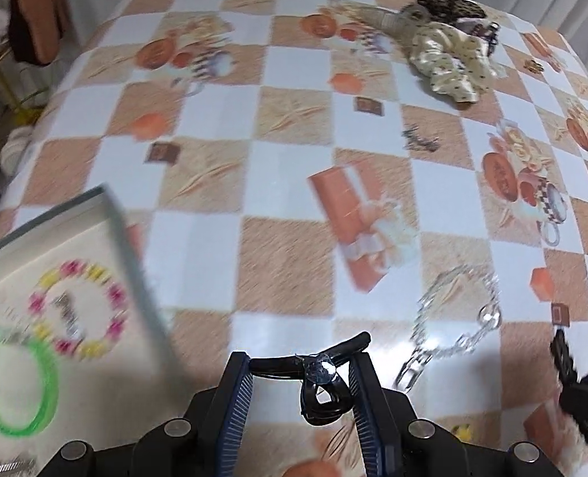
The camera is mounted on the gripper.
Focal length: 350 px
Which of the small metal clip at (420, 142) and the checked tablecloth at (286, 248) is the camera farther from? small metal clip
